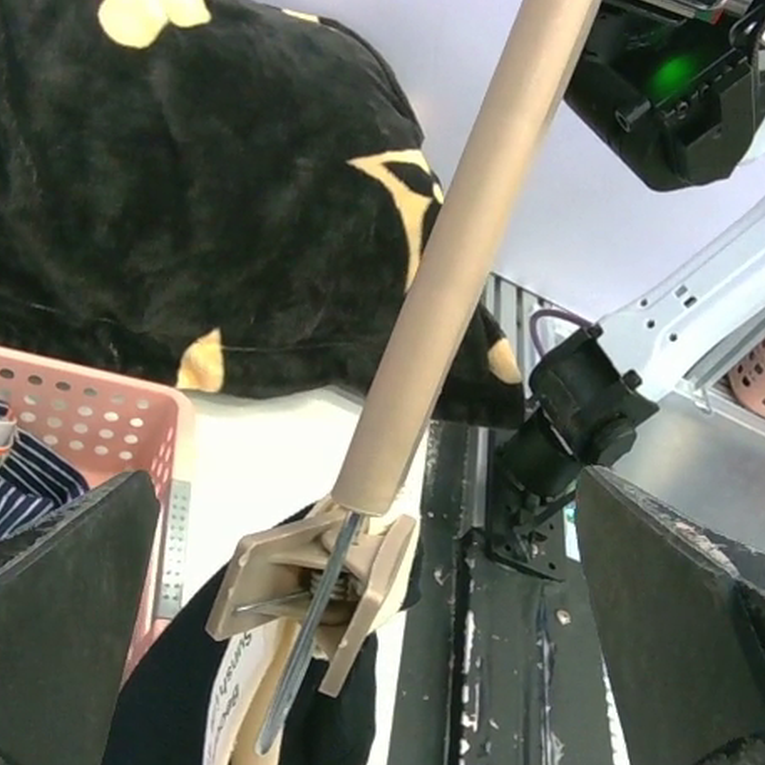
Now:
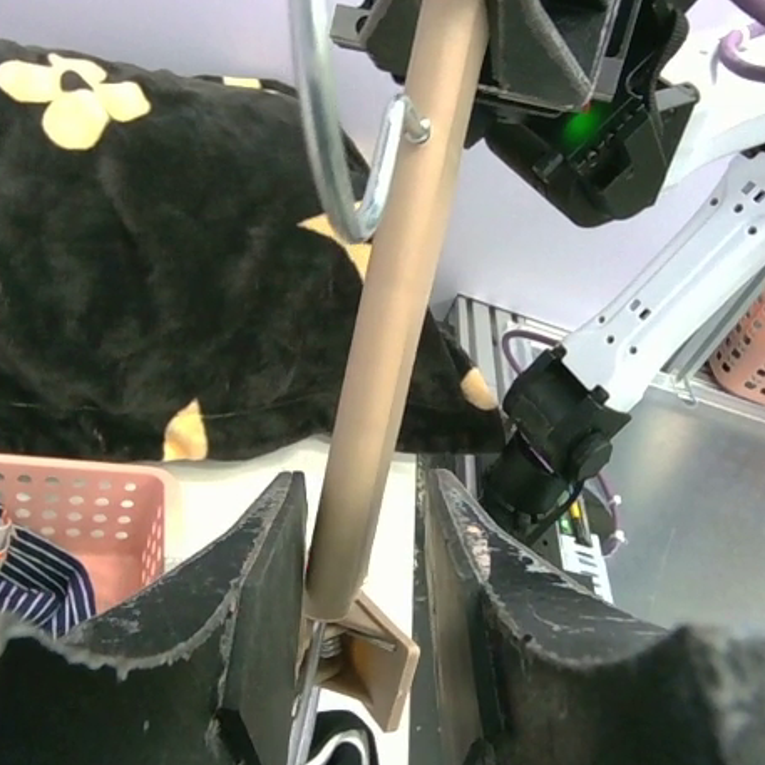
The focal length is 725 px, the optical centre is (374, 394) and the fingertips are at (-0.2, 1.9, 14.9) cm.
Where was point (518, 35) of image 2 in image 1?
out of view
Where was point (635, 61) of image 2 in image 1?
[750, 5]
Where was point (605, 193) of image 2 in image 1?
[688, 150]
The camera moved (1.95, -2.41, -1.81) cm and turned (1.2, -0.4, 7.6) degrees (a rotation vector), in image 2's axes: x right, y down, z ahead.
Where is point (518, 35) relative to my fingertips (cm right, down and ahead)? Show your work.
Same point in image 1: out of view, so can't triangulate
Depth by eye ≈ 15.0 cm
Right of the camera = (x − centre x) × depth / focal length = (518 − 374) × 15.0 / 725 = 3.0 cm
Down from the camera = (y − centre y) × depth / focal length = (35 − 394) × 15.0 / 725 = -7.4 cm
From the fingertips = (right, down, depth) − fingertips = (3.0, -7.4, 15.0) − (-0.2, 1.9, 14.9) = (3.2, -9.3, 0.1) cm
Between the fingers? no
